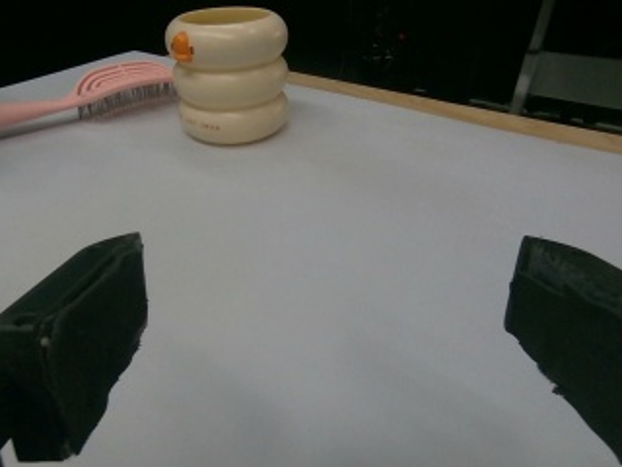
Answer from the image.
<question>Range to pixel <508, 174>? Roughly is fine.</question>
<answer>Pixel <508, 174> lies at roughly 331 millimetres from the camera.</answer>
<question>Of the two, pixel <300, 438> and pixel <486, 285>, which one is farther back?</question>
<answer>Between pixel <486, 285> and pixel <300, 438>, the one that lies farther from the camera is pixel <486, 285>.</answer>
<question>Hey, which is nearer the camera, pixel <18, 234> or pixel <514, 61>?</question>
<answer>Of the two, pixel <18, 234> and pixel <514, 61>, the one nearest the camera is pixel <18, 234>.</answer>
